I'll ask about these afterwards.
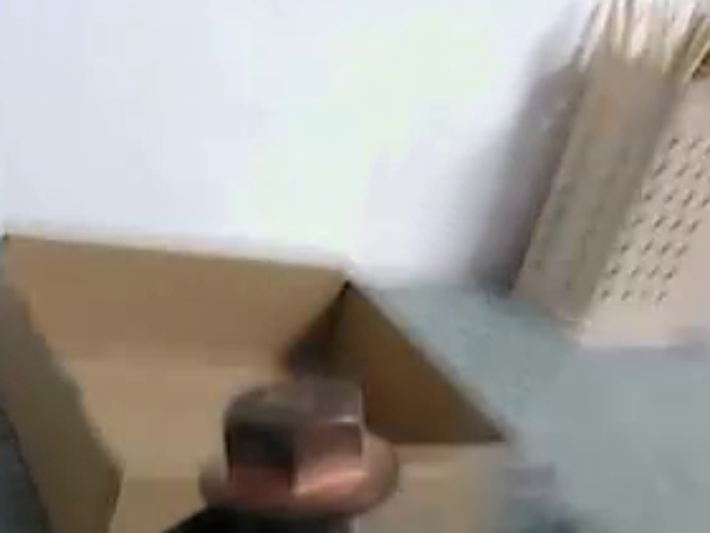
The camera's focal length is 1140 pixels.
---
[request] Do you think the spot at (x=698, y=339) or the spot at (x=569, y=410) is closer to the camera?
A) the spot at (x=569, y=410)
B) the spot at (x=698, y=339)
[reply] A
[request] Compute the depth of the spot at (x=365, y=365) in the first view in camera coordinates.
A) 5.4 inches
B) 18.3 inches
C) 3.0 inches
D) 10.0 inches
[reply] B
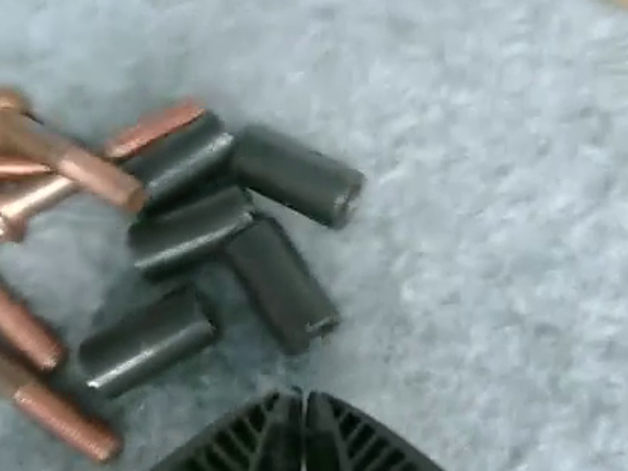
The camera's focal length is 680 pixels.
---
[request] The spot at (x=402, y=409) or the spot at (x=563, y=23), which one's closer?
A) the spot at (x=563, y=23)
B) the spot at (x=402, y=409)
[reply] B
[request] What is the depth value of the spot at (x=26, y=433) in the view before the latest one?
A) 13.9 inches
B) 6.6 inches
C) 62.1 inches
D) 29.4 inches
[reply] A
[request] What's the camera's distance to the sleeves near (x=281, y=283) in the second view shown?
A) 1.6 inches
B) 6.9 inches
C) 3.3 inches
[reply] B
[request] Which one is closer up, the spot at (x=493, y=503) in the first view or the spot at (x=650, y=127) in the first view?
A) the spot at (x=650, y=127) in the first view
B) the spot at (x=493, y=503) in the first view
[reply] B
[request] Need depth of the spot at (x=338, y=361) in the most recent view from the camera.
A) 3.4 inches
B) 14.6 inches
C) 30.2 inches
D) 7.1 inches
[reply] D
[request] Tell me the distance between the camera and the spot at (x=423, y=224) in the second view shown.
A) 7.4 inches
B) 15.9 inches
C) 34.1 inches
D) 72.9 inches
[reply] A
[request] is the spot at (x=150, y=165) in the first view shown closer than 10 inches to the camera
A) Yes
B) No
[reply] B
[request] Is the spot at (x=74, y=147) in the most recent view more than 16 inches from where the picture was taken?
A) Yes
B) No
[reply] B
